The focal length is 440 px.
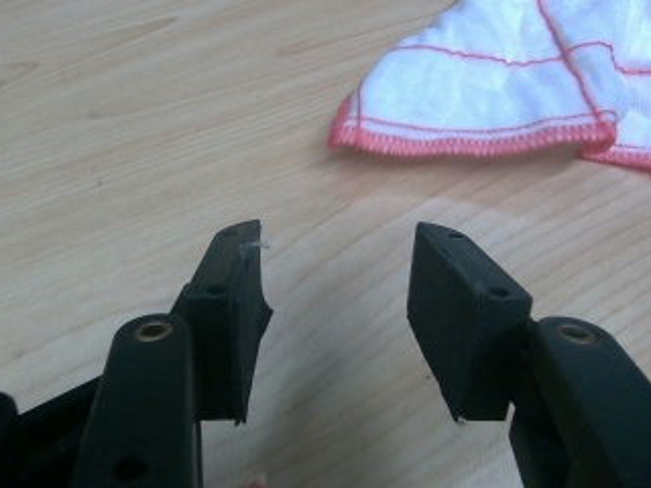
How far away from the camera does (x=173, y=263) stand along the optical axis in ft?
0.501

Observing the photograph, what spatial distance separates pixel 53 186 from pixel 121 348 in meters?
0.138

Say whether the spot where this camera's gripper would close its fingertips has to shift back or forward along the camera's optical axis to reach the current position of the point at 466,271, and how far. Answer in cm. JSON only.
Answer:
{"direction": "back", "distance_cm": 2.9}

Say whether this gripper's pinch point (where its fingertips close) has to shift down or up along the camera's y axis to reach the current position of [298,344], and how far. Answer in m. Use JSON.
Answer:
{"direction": "down", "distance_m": 0.024}

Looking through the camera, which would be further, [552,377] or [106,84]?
[106,84]

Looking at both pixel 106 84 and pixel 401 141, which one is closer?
pixel 401 141

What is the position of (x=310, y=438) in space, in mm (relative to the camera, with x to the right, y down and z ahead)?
(-5, 55, 125)

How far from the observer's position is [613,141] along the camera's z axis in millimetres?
169

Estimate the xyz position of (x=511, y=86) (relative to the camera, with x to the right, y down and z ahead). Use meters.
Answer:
(0.072, -0.061, 0.176)

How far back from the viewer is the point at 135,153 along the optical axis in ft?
0.586

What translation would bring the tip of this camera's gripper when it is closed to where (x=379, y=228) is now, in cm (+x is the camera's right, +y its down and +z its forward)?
(1.7, -1.3, 4.7)

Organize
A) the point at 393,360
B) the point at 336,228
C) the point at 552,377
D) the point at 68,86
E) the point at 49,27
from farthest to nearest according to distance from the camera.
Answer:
the point at 49,27, the point at 68,86, the point at 336,228, the point at 393,360, the point at 552,377

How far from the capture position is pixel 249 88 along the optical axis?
7.81 inches

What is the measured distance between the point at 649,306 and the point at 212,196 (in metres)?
0.153

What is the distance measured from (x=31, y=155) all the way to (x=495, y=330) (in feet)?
0.628

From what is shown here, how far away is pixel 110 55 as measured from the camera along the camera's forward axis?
0.211m

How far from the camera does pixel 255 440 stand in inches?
4.90

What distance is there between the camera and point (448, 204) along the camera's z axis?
166 mm

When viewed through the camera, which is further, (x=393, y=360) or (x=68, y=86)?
(x=68, y=86)

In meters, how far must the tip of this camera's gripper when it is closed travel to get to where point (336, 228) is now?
0.048

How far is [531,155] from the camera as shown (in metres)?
0.177

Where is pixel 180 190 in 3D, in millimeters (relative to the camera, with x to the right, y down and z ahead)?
(-57, -21, 169)

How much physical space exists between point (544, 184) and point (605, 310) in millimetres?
51

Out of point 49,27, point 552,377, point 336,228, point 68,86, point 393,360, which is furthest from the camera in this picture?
point 49,27

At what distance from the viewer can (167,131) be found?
18.5cm

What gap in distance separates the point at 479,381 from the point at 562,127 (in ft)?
0.399

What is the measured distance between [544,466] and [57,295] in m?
0.149
